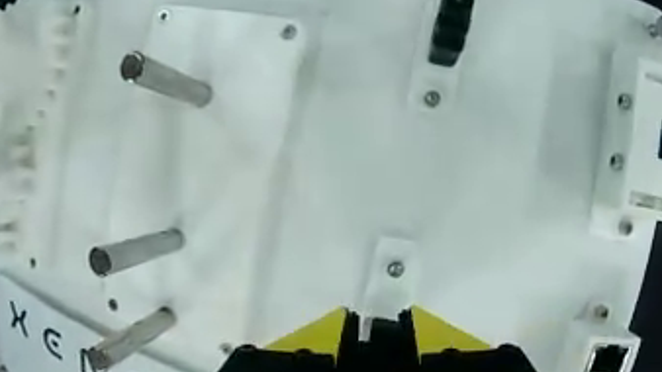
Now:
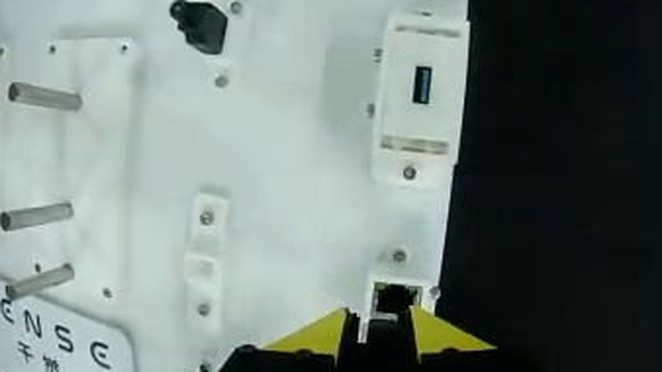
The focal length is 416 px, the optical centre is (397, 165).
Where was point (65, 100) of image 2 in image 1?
[189, 88]
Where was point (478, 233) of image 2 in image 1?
[656, 287]
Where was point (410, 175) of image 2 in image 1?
[626, 230]
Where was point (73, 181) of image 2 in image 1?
[187, 199]
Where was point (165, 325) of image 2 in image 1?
out of view
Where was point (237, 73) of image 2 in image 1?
[453, 91]
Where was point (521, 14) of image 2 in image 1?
out of view
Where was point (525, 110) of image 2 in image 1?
out of view
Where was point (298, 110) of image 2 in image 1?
[519, 147]
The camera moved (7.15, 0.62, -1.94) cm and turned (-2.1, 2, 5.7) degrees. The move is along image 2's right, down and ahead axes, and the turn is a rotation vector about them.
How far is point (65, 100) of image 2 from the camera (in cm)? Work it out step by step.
Same point in image 1: (189, 88)
Lens distortion: too large to triangulate
Depth by eye: about 13.5 cm
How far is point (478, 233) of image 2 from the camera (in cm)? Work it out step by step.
Same point in image 1: (656, 287)
Lens distortion: too large to triangulate
Depth by eye: about 16.4 cm
